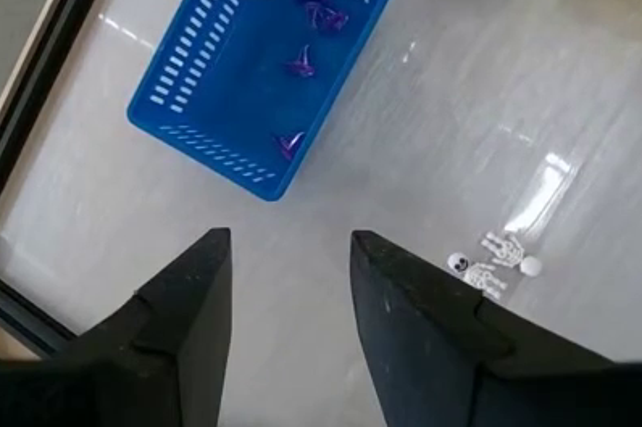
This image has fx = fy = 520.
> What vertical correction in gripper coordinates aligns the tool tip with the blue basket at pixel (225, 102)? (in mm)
31 down
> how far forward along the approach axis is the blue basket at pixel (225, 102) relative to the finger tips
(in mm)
262
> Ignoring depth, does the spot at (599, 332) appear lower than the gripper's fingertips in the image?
yes
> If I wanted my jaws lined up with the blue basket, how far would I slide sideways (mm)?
25 left
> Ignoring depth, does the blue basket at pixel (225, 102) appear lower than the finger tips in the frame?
no
